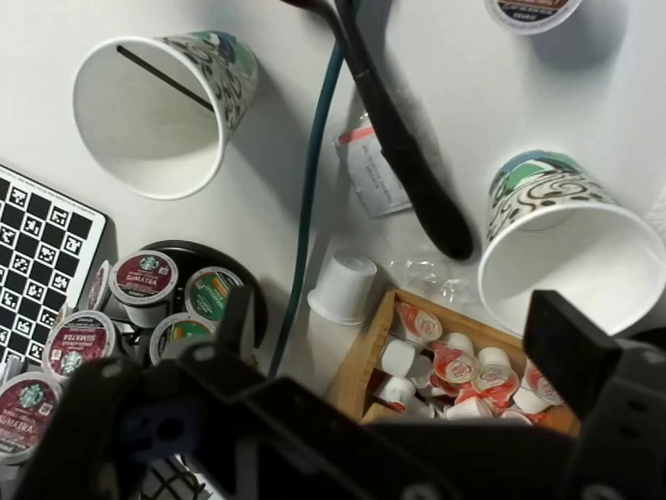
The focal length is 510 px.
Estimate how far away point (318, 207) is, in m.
0.40
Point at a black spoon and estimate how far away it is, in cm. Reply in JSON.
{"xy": [438, 214], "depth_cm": 35.7}
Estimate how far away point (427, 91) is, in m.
0.34
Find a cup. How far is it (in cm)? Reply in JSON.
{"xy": [164, 89], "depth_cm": 34.0}
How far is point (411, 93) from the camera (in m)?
0.34
